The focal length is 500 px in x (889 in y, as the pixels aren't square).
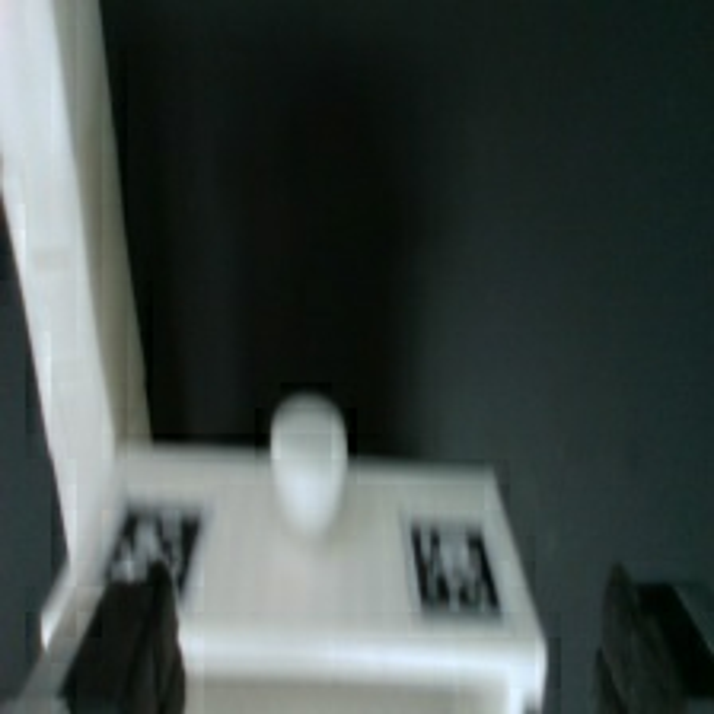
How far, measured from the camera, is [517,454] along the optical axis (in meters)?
0.20

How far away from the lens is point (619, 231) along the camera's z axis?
0.606 ft

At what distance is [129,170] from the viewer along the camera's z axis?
17.1cm

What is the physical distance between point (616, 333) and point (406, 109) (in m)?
0.10

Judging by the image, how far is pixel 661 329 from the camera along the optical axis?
194mm

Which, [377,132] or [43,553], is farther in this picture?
[43,553]

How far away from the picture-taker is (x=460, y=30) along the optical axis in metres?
0.17

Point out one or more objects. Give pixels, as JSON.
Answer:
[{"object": "tray", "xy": [304, 591]}]

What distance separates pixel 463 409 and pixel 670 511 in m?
0.10

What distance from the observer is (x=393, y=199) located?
0.584ft

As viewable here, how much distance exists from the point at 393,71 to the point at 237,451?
0.10 meters

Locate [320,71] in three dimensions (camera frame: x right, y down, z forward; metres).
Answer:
(-0.014, -0.052, 0.167)

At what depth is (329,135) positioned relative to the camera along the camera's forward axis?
0.17 m

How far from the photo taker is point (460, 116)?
0.567 ft

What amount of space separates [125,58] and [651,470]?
8.52 inches

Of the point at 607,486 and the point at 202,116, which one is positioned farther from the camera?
the point at 607,486

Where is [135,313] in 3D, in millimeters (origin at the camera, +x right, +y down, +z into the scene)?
(-82, -8, 182)
